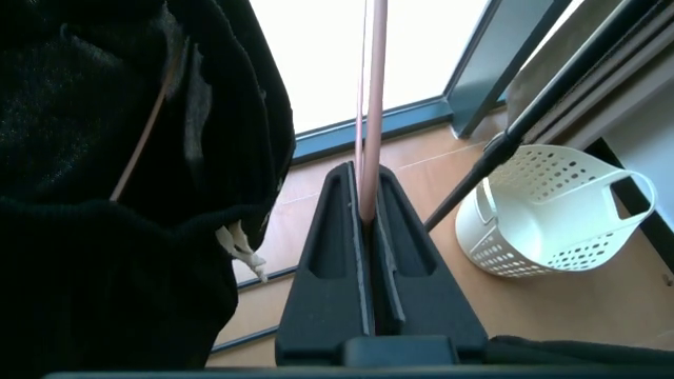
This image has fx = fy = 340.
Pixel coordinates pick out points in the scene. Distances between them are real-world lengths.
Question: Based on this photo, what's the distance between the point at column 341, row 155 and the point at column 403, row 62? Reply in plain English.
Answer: Just about 16.6 inches.

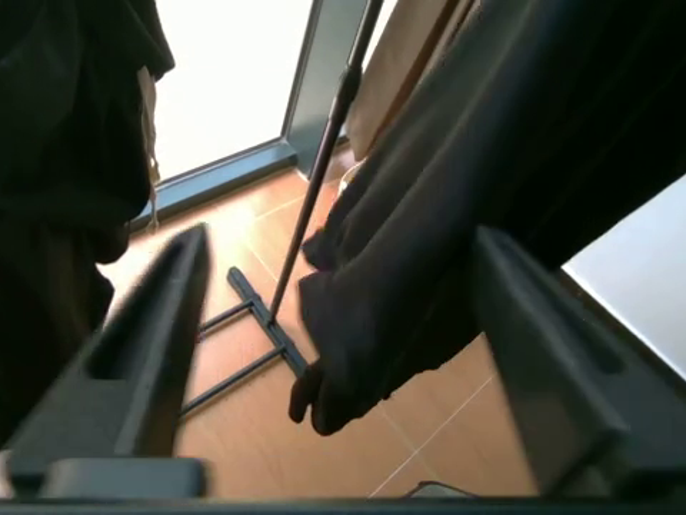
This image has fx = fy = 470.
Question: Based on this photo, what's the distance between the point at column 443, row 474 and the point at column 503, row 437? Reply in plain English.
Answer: Just about 8.8 inches.

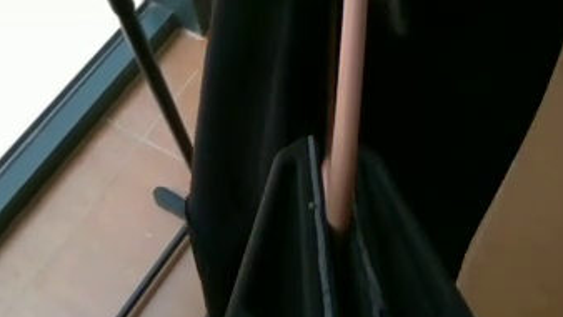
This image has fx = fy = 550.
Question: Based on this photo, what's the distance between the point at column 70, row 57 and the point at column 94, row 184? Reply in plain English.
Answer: Just about 15.4 inches.

